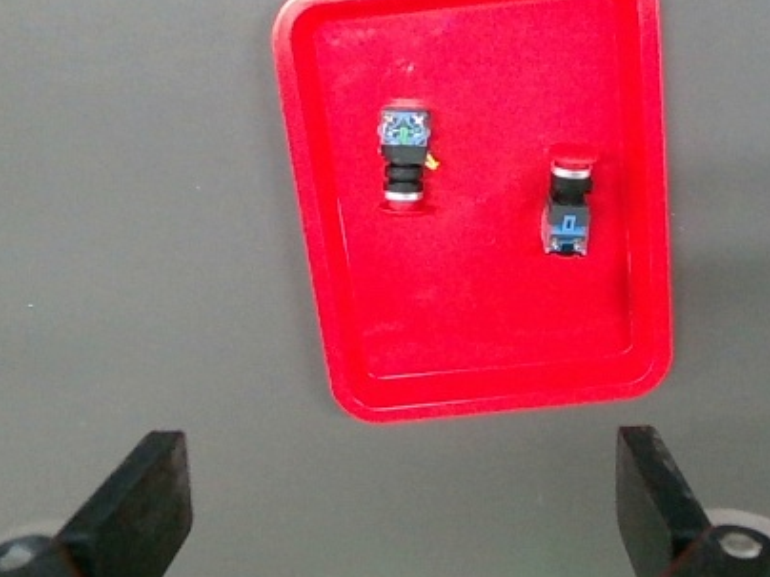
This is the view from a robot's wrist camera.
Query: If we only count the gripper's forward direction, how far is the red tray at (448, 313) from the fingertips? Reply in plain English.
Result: Only counting the approach direction, the red tray at (448, 313) is forward of the fingertip plane by 41.9 cm.
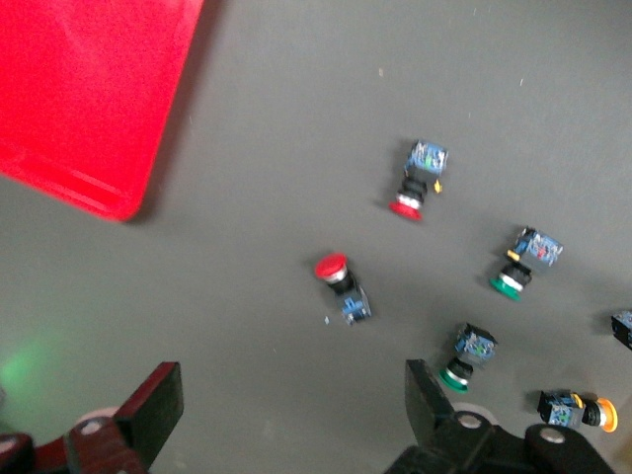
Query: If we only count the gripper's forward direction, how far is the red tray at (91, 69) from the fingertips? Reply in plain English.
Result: Only counting the approach direction, the red tray at (91, 69) is forward of the fingertip plane by 26.0 cm.
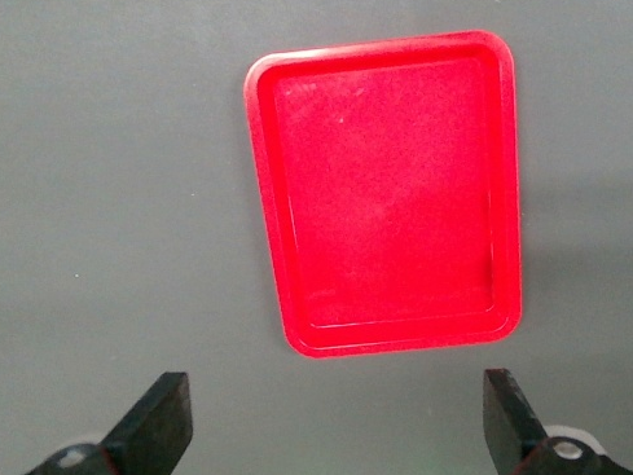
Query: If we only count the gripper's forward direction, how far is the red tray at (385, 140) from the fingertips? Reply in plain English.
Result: Only counting the approach direction, the red tray at (385, 140) is forward of the fingertip plane by 37.8 cm.
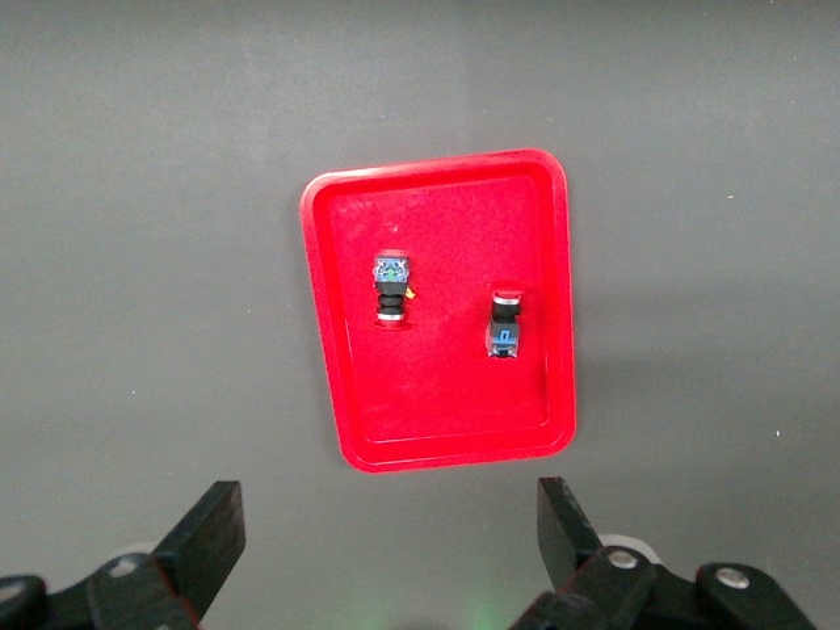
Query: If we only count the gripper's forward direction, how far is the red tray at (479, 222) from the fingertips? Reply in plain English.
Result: Only counting the approach direction, the red tray at (479, 222) is forward of the fingertip plane by 38.5 cm.
